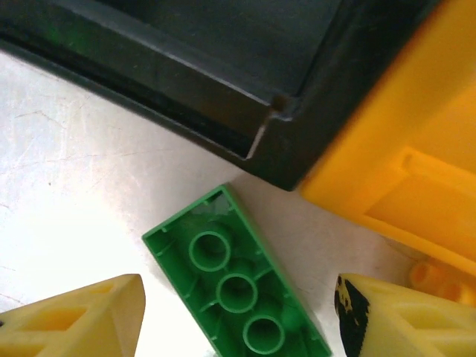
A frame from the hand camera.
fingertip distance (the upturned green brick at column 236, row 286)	0.4 cm
